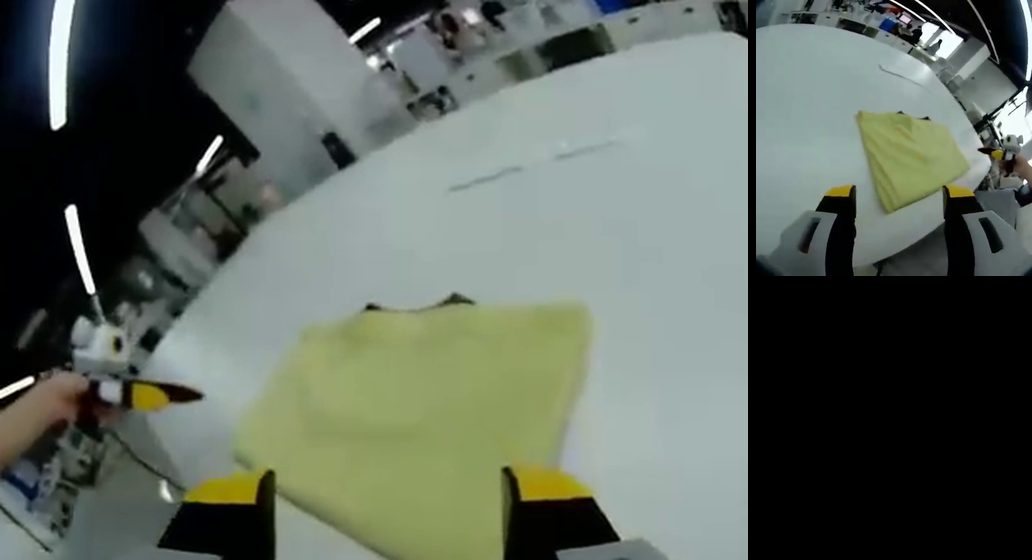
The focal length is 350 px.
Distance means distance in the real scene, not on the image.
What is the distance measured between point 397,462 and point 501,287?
180 millimetres

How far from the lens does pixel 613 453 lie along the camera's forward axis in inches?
5.56

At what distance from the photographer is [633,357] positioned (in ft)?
0.564

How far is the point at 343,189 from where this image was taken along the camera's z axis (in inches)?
44.76

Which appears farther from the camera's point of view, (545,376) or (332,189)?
(332,189)

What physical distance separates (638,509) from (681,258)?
0.184m

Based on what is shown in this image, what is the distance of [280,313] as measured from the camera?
2.097ft

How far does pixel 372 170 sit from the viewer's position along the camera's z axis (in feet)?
3.566

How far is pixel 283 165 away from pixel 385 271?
3.196 m

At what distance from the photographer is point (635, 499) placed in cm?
11.4

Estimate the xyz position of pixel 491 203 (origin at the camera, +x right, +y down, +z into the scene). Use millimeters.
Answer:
(151, -102, 433)

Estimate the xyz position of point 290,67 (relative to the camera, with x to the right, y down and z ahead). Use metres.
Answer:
(-0.700, -1.803, 2.524)

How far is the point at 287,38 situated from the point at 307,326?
121.24 inches

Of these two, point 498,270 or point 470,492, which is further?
point 498,270

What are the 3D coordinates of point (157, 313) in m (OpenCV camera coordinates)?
(-3.482, 0.443, 4.911)

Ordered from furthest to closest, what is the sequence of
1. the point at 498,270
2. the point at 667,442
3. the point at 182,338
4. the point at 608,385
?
the point at 182,338
the point at 498,270
the point at 608,385
the point at 667,442

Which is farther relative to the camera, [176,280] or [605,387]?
[176,280]

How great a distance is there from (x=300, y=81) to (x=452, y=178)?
2577 mm

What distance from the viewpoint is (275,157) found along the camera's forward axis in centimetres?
329.1

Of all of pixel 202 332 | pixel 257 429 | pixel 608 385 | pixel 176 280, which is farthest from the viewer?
pixel 176 280

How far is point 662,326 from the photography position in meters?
0.171

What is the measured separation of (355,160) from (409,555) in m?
2.913

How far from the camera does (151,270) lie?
4.917 m
